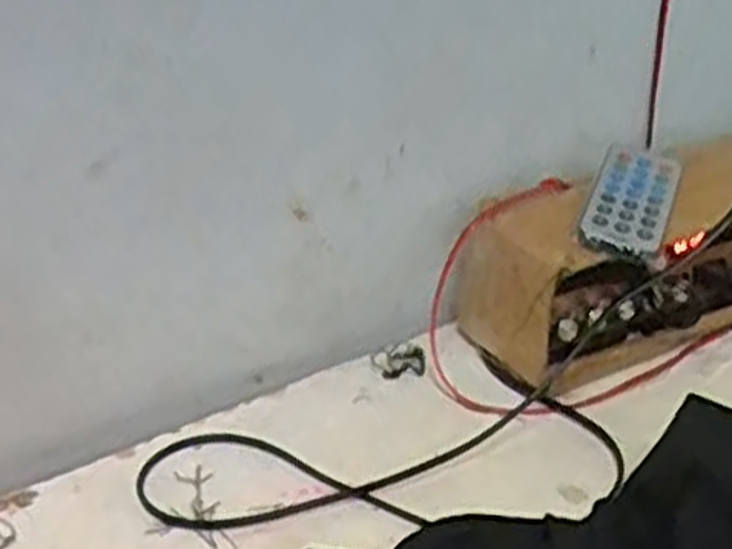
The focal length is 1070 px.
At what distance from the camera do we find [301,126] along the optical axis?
19.84 inches

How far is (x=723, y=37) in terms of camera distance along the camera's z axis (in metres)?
0.62

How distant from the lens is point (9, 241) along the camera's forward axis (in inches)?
17.40

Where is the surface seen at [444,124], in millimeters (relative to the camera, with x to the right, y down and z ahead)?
(40, -77, 549)

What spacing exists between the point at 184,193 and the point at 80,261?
5.5 centimetres

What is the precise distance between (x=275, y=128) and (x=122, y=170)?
0.250 feet

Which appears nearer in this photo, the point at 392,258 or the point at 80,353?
the point at 80,353

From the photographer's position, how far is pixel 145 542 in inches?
18.06

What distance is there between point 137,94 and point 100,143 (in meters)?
0.03

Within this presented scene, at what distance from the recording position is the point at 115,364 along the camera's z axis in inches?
19.57

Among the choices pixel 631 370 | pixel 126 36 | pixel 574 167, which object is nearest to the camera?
pixel 126 36

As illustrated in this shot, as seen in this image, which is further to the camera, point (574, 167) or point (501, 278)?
point (574, 167)

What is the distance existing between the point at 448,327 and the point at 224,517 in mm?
171

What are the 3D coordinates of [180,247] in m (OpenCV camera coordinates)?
(-0.085, -0.012, 0.494)

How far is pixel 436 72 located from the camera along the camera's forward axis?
53.4 cm

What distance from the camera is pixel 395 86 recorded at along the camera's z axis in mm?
523

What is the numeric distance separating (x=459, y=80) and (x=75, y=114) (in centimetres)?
19.9

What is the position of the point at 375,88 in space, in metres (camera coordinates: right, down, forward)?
(0.004, -0.090, 0.517)

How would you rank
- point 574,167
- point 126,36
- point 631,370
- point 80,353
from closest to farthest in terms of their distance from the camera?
point 126,36
point 80,353
point 631,370
point 574,167

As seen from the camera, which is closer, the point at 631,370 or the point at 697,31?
the point at 631,370

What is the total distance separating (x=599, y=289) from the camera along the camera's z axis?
54.9 cm

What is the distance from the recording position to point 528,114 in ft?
1.88

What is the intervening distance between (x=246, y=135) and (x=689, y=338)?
0.827 ft
